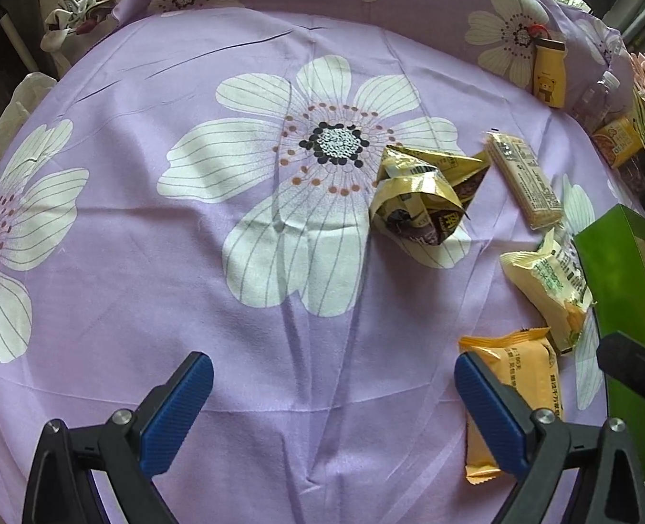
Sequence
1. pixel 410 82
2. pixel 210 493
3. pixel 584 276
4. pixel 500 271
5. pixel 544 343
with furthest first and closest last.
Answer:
pixel 410 82, pixel 584 276, pixel 500 271, pixel 544 343, pixel 210 493

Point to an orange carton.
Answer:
(621, 141)

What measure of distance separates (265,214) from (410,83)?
0.748 ft

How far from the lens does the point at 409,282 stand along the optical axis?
17.1 cm

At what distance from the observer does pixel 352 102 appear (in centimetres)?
23.4

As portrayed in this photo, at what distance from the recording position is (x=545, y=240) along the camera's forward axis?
7.81 inches

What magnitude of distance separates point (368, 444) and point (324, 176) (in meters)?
0.167

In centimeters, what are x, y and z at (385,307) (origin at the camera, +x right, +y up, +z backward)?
(3.5, -2.6, -16.2)

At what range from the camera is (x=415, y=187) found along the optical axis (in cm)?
14.3

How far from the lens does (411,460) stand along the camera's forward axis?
4.98 inches

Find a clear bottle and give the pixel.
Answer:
[595,98]

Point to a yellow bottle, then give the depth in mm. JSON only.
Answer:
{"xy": [550, 71], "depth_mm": 328}

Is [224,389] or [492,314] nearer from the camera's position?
[224,389]

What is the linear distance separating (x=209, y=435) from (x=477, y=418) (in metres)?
0.120

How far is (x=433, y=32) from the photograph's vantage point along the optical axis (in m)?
0.345

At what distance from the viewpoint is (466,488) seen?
119mm

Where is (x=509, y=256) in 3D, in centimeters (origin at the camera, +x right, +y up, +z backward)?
(14.0, 0.6, -18.8)

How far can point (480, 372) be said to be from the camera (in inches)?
3.42

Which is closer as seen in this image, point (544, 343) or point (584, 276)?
point (544, 343)

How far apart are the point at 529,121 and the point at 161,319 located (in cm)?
47.0
